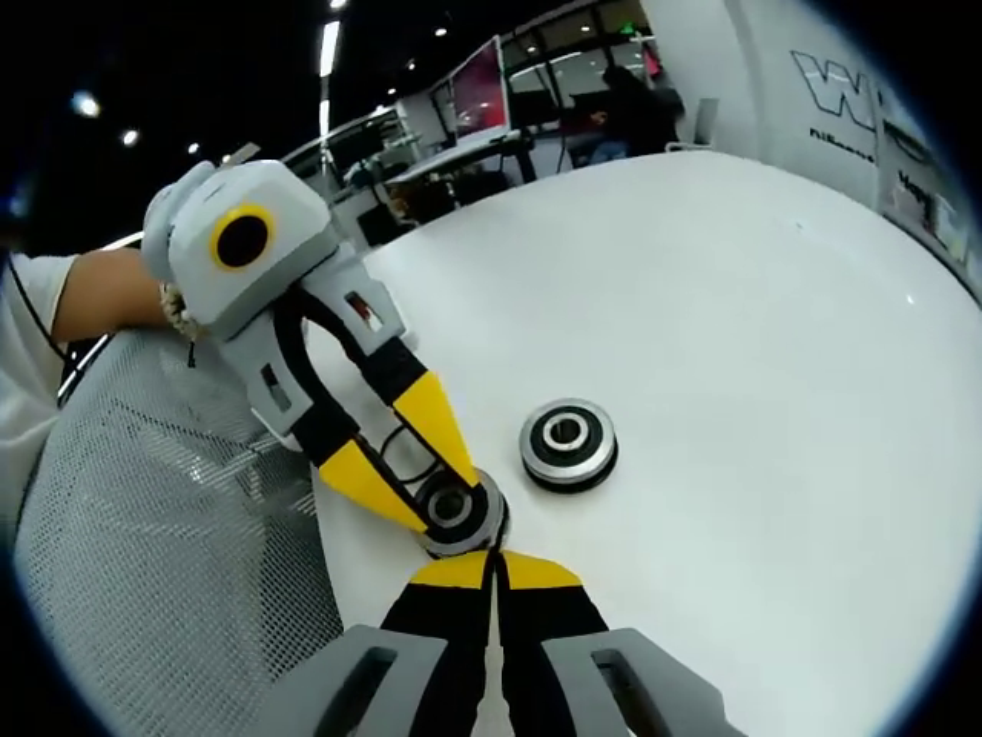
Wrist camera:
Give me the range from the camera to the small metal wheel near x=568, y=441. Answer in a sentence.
It's roughly 13.6 cm from the lens.

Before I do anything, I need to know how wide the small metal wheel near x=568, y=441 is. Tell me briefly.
Something like 4.0 cm.

